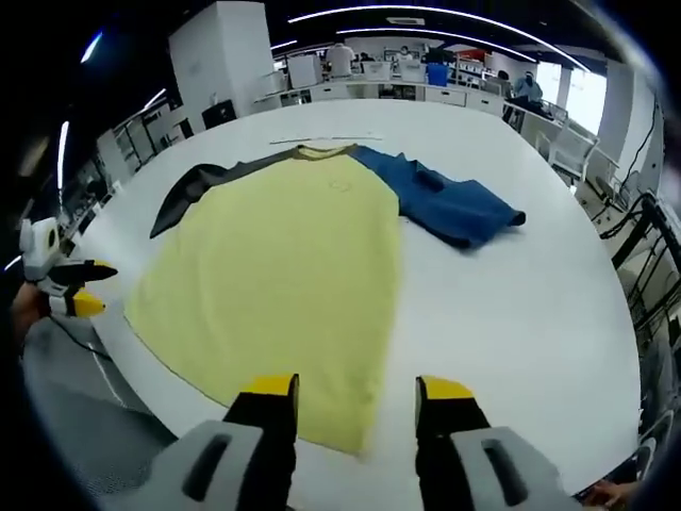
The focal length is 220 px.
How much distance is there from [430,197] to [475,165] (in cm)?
18.0

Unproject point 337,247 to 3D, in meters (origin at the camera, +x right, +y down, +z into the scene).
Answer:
(-0.015, -0.025, 0.224)

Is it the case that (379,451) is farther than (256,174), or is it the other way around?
(256,174)

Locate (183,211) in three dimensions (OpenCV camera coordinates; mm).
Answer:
(-321, -116, 324)

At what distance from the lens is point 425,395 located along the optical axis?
3.27 inches

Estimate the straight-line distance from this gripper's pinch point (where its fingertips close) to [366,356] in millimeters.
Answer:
27

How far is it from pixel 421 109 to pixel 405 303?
0.78 m

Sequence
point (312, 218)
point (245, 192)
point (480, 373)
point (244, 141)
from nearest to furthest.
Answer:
point (480, 373) < point (312, 218) < point (245, 192) < point (244, 141)

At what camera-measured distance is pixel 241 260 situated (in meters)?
0.23

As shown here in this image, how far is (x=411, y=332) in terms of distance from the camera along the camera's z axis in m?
0.17

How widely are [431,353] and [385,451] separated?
0.261ft

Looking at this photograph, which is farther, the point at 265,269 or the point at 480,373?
the point at 265,269

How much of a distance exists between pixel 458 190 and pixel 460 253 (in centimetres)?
10.6

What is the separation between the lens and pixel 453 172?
1.023 feet

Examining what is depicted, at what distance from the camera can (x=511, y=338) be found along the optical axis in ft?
0.49

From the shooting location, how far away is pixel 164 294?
20.8cm

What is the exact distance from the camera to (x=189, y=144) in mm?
833

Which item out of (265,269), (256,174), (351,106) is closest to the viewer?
(265,269)

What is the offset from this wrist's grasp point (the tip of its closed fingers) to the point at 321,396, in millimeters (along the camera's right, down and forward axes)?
(-33, 32, 11)

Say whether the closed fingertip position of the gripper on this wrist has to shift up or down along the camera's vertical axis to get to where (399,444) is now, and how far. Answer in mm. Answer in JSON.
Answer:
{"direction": "down", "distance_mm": 59}

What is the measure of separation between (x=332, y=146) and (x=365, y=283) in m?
0.35

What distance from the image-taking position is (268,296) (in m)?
0.20

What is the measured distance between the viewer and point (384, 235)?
224mm

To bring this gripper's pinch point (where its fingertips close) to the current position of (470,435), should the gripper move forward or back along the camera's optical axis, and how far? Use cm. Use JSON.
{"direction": "back", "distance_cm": 7.6}

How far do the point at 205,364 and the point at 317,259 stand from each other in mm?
148

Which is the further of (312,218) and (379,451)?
(312,218)

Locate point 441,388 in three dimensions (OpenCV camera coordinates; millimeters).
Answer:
(40, 52, 86)
